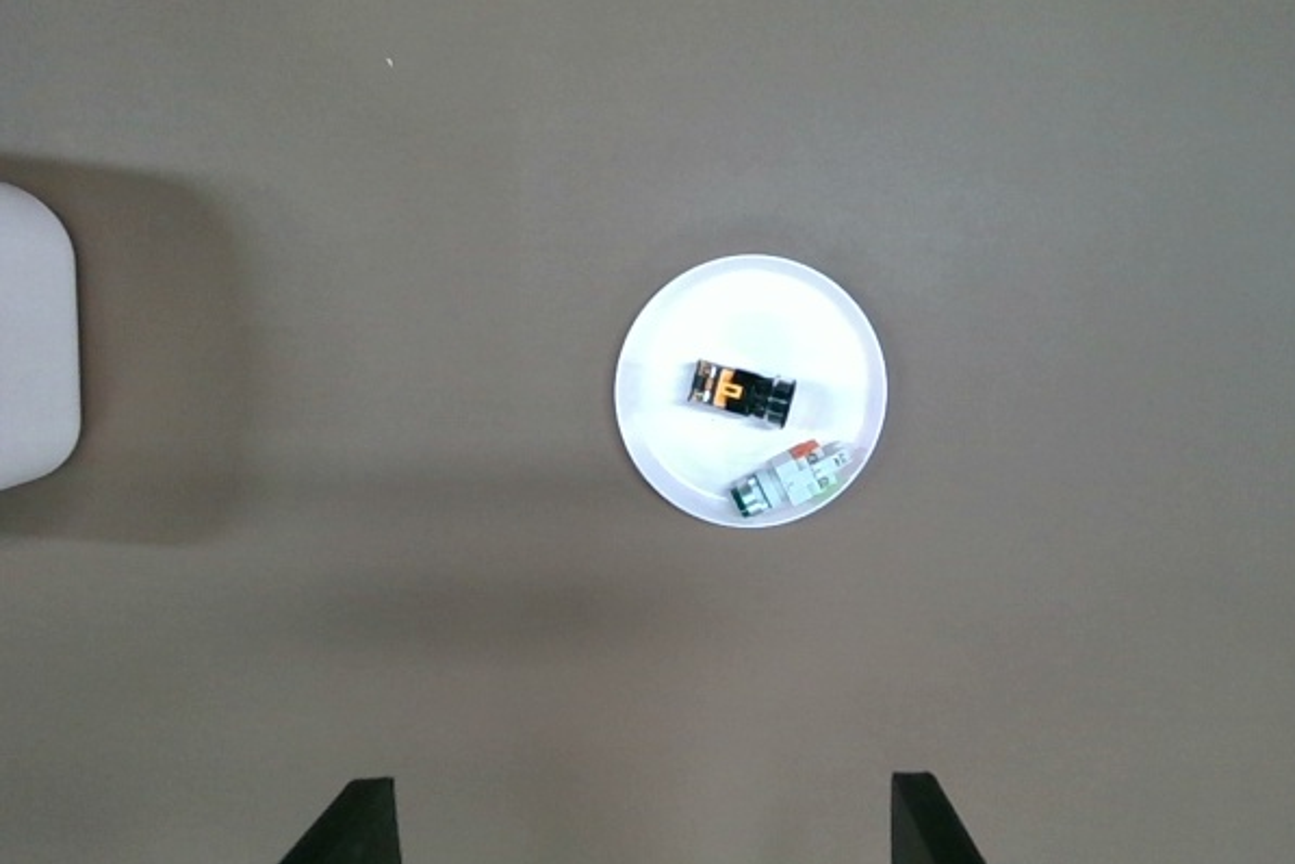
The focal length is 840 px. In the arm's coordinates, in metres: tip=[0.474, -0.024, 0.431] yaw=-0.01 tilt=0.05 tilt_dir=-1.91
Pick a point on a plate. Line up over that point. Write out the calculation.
Plate: at (760, 313)
Spot straight below the gripper: (688, 467)
Offset right in the image ≈ 0.050 m
Offset up in the image ≈ 0.106 m
Image right, in the arm's axes = (cos(yaw), sin(yaw)) = (cos(-0.01), sin(-0.01)) = (1.000, -0.010)
Image up, in the arm's axes = (-sin(yaw), cos(yaw)) = (0.010, 1.000)
Move = offset right × image right + offset up × image up = 0.050 × (1.000, -0.010) + 0.106 × (0.010, 1.000) = (0.051, 0.105) m
Target = tip + move = (0.474, -0.024) + (0.051, 0.105) = (0.525, 0.081) m
Distance to move = √(0.051² + 0.105²) = 0.117 m
Lined up before the move (within 0.02 m)? 0.117 ≥ 0.02, so no
